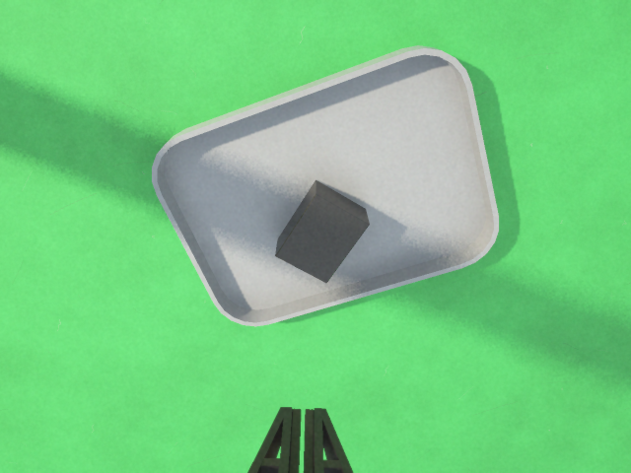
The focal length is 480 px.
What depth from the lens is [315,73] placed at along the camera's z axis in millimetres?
277

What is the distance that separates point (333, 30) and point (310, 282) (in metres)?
0.16

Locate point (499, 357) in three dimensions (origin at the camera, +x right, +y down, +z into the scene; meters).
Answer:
(0.140, 0.092, 0.369)

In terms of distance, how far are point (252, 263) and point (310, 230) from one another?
0.06 metres

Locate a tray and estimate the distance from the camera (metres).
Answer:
(354,149), 0.294 metres

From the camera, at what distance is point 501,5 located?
262 millimetres

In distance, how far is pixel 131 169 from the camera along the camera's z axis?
0.990 feet

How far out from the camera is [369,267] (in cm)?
33.0

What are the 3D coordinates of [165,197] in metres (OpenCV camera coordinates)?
(-0.092, -0.024, 0.293)

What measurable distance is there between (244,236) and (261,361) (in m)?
0.11

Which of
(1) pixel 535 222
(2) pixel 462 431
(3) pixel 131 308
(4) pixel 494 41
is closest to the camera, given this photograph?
(4) pixel 494 41

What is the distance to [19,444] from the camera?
1.341 feet

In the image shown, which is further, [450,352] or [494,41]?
[450,352]

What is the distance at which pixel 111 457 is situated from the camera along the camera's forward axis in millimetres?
416

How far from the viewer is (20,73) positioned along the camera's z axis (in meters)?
0.28

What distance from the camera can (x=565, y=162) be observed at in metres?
0.30

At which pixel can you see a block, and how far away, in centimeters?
(321, 232), 29.0 centimeters

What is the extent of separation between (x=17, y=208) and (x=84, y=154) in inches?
2.50

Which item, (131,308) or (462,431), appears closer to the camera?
(131,308)
